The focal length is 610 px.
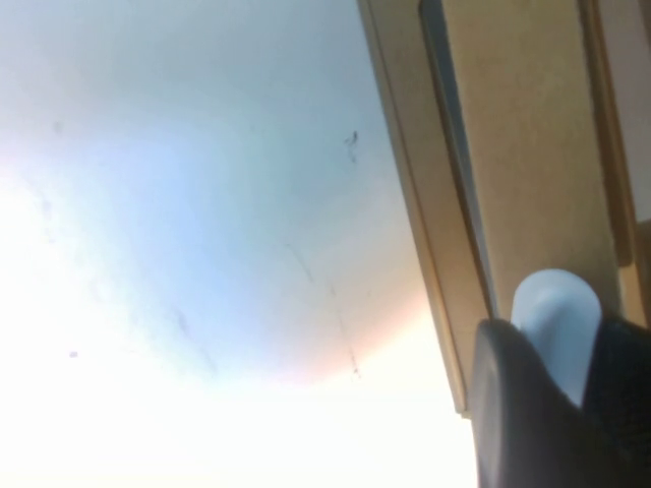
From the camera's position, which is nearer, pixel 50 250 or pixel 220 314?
pixel 50 250

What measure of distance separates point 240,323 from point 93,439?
0.218 feet

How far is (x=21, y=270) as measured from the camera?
0.17 metres

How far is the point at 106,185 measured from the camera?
0.19 m

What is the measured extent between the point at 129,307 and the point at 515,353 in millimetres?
134

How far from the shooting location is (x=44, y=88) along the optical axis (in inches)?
7.16

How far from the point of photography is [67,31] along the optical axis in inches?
7.42

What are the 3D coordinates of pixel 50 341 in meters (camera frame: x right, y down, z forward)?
(-0.076, 0.026, 0.177)

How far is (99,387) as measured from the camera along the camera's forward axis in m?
0.19

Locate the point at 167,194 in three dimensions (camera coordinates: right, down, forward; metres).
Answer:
(-0.051, -0.019, 0.210)

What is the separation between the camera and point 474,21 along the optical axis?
10.6cm

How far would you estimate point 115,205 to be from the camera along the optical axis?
0.20m

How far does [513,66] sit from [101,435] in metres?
0.15

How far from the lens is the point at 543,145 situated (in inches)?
4.05

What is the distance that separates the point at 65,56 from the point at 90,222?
51mm

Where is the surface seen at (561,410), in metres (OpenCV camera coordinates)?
(0.032, 0.021, 0.082)

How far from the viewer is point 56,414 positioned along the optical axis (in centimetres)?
17.7

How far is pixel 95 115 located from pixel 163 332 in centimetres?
7.3

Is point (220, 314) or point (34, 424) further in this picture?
point (220, 314)

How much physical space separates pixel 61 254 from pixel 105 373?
1.52 inches

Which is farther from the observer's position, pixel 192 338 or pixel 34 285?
pixel 192 338
